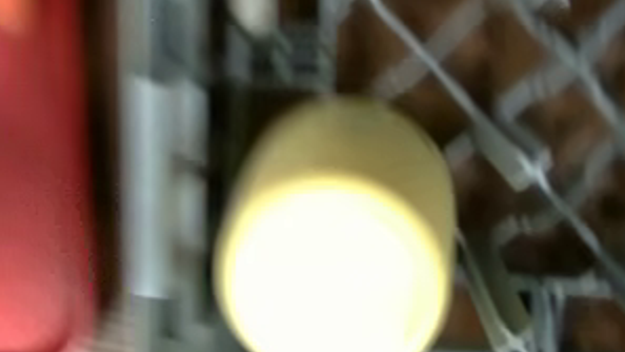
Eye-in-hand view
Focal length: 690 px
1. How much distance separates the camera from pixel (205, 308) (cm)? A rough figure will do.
25 centimeters
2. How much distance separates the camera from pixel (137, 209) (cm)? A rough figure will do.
20 centimeters
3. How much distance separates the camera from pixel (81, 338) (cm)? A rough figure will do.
31 centimeters
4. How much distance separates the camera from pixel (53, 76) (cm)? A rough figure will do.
29 centimeters
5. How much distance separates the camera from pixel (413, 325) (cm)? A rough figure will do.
17 centimeters
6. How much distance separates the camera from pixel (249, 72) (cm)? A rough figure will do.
27 centimeters
